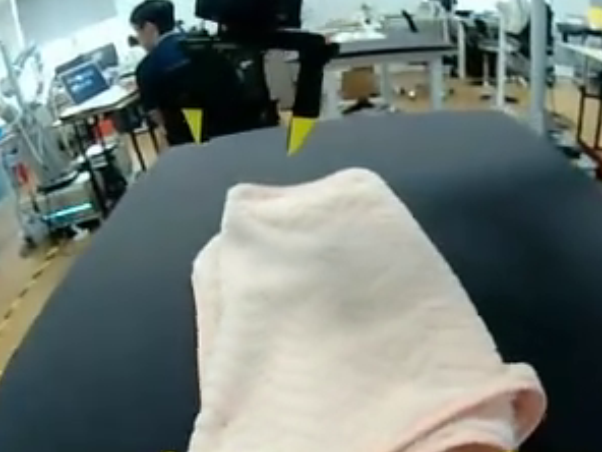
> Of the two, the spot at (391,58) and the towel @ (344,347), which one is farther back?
spot at (391,58)
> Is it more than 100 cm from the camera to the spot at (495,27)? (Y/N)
Y
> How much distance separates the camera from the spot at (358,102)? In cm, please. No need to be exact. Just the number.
256
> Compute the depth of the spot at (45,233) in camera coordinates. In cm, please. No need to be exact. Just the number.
235
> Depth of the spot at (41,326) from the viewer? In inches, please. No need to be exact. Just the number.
15
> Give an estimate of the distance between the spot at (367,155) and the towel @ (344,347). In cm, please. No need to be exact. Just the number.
41
